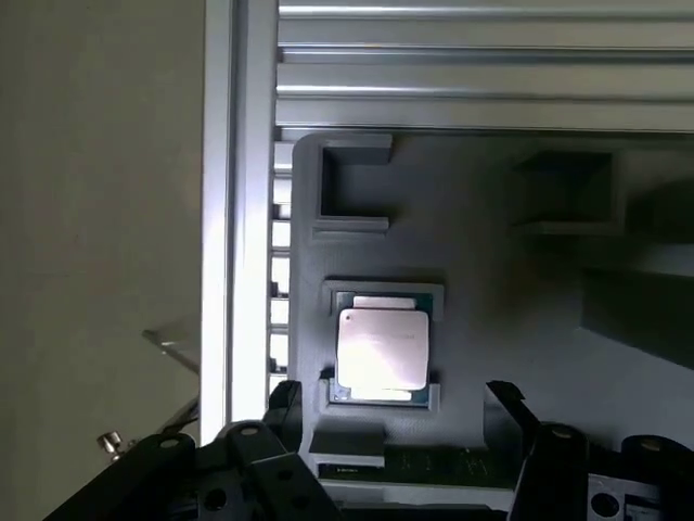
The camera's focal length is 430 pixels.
In image coordinates, must the grey holder block @ (x=321, y=156) move up or down to reach the small square silver-topped cpu? -> down
From this view, does the small square silver-topped cpu appear narrower than 8 centimeters? -> yes
